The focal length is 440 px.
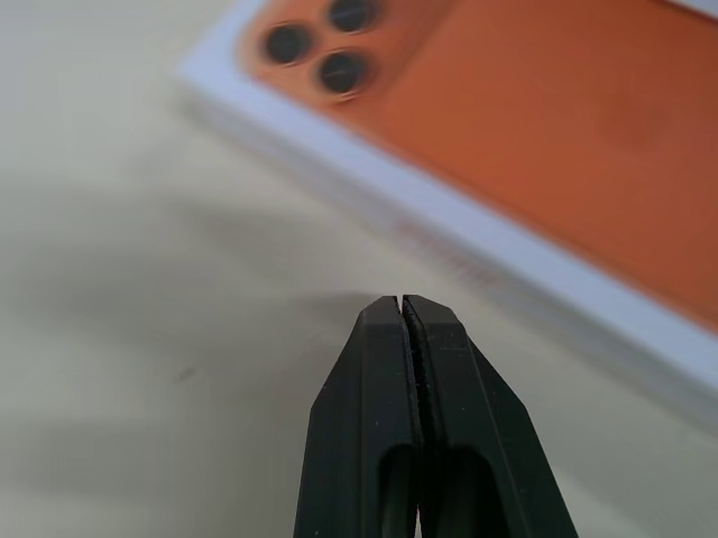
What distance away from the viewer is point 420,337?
0.246 feet

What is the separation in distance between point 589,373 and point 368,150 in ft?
0.259

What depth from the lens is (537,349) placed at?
11.1 cm

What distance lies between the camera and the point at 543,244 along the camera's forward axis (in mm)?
104

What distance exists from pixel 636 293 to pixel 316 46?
0.099 m

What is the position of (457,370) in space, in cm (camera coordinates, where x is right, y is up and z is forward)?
(1.5, -1.5, 6.7)

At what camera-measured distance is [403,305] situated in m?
0.090

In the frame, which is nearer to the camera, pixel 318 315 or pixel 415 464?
pixel 415 464

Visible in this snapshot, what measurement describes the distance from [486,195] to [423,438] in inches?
2.55

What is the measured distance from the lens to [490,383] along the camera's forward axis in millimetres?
67

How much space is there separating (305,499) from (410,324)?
3.7 cm

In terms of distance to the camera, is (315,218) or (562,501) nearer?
(562,501)

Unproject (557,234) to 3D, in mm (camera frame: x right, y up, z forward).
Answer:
(47, 8, 103)

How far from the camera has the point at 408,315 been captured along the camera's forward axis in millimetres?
84

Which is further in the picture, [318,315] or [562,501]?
[318,315]

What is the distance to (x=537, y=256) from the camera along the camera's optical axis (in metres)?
0.104

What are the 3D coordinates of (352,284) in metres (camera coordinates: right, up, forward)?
(-0.002, -0.004, 0.120)

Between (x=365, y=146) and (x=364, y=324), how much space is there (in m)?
0.053

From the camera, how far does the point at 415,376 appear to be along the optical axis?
0.070 meters

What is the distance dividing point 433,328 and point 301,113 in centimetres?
6.9

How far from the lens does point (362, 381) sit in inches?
2.58
